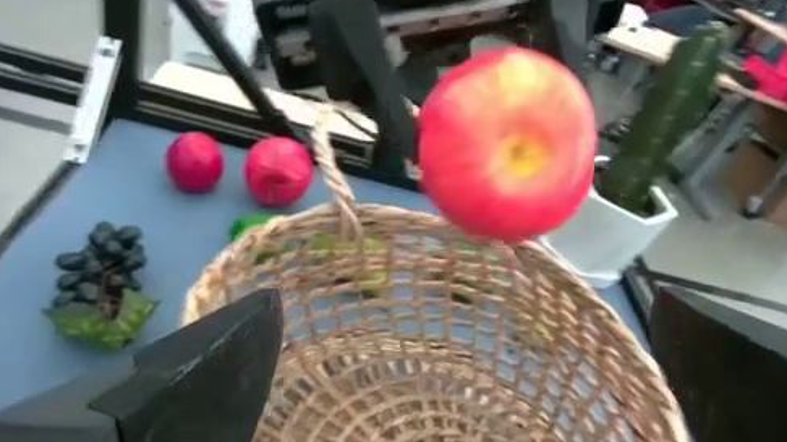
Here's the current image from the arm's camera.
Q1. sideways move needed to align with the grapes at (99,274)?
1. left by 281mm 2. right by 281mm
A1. 1

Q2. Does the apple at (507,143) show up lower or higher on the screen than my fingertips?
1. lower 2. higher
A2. 2

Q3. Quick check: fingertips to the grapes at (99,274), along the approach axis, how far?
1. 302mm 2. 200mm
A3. 1

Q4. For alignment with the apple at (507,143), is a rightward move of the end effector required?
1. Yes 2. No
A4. 1

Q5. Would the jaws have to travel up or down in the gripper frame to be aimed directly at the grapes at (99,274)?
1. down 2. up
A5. 1

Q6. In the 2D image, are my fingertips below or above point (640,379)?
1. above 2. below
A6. 1

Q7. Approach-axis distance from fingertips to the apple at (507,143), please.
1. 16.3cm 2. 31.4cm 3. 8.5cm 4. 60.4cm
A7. 3

